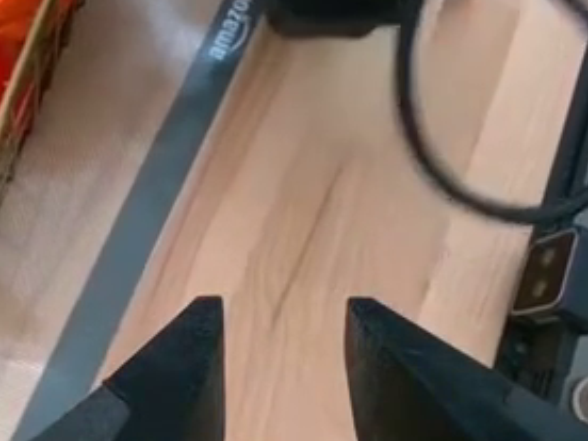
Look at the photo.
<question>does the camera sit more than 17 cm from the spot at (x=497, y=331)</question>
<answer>yes</answer>
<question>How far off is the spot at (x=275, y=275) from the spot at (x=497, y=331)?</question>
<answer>approx 12.1 cm</answer>
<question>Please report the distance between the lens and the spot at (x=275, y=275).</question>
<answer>Somewhere near 36.7 cm.</answer>
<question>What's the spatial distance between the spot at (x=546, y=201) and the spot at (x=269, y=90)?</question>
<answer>Roughly 17.0 cm.</answer>
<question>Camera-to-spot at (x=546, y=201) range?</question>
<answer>40.9 cm from the camera.</answer>
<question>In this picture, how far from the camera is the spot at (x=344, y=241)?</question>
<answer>Its depth is about 37.9 cm.</answer>
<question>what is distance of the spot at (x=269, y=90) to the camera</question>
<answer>I'd estimate 40.0 cm.</answer>
